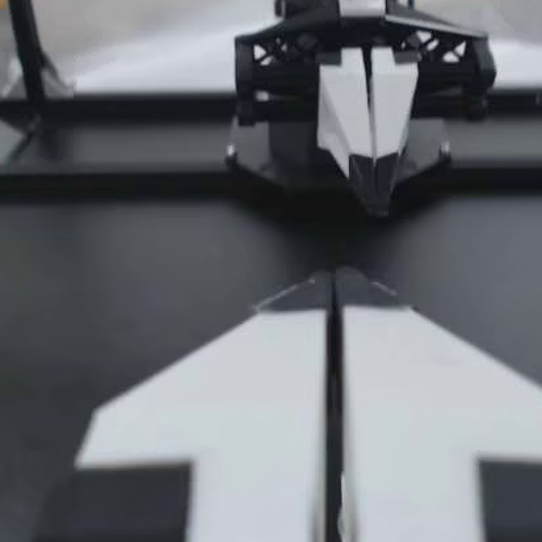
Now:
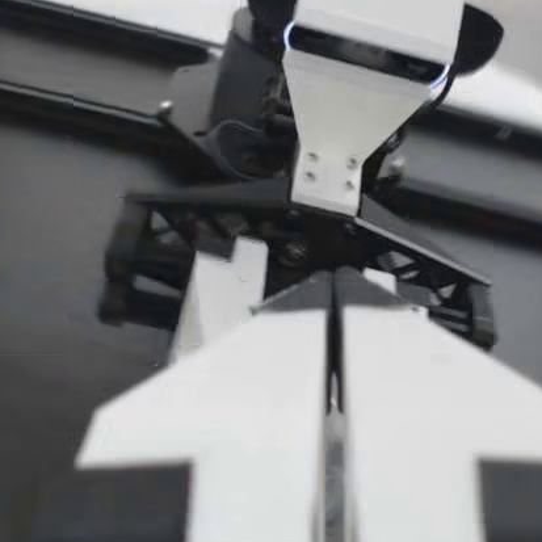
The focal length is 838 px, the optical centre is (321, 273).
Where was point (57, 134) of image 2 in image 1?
[146, 199]
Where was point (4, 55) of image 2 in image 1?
[87, 146]
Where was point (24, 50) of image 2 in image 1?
[102, 137]
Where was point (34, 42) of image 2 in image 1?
[109, 128]
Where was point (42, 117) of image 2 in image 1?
[131, 188]
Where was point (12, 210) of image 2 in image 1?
[125, 269]
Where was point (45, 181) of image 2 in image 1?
[146, 239]
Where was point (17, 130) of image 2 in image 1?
[113, 203]
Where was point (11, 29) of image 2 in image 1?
[87, 123]
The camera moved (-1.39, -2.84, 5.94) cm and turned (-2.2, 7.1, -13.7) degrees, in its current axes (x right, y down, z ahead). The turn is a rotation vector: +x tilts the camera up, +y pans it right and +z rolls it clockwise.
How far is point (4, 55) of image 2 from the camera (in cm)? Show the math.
In image 1: (87, 146)
Lens distortion: small
Without the rotation = (87, 146) rotated by (2.2, -7.1, 13.7) degrees = (12, 40)
Shift in y = 40 - 55 = -15 px
Pixels from centre = 40 - 273 = -233 px
Depth = (focal length * move down - pixels from centre * move ahead) / shift = (838 * (-2.84) - (-233) * 5.94) / (-15) = (-2379.92 - (-1384.02)) / (-15) = -995.9 / (-15) = 66.4 cm
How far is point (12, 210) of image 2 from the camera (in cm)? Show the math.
In image 1: (125, 269)
Lens distortion: small
Without the rotation = (125, 269) rotated by (2.2, -7.1, 13.7) degrees = (23, 175)
Shift in y = 175 - 210 = -35 px
Pixels from centre = 175 - 273 = -98 px
Depth = (focal length * move down - pixels from centre * move ahead) / shift = (838 * (-2.84) - (-98) * 5.94) / (-35) = (-2379.92 - (-582.12)) / (-35) = -1797.8 / (-35) = 51.4 cm
